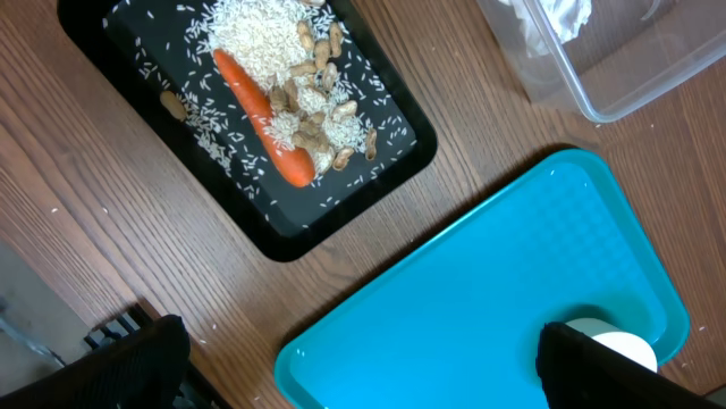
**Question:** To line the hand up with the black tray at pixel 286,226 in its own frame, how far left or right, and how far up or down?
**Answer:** Left by 7.7 cm, down by 10.7 cm.

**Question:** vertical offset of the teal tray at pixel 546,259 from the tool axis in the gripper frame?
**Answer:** Down by 15.6 cm.

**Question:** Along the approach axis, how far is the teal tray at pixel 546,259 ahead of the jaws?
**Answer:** 26.3 cm.

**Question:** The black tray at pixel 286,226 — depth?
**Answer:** 36.6 cm.

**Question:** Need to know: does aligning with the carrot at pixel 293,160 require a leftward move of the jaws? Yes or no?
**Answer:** Yes.

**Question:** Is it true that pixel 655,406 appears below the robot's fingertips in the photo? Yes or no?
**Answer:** Yes.

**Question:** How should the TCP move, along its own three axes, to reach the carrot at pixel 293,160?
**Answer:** Left by 6.2 cm, down by 3.5 cm, forward by 23.6 cm.

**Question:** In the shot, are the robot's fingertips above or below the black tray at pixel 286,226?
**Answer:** Below.

